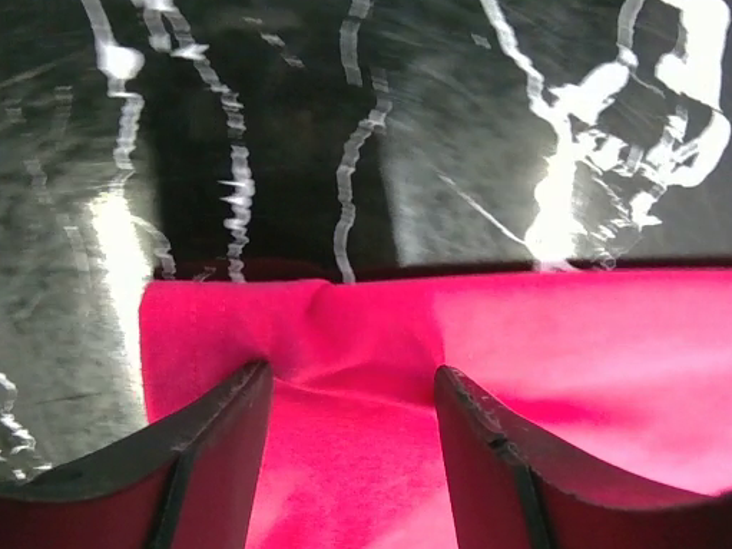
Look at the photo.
Measured against the claw, the cloth at (612, 359) lies right.
For the fingertips to be even with the cloth at (612, 359), the arm must advance 1.0 cm.
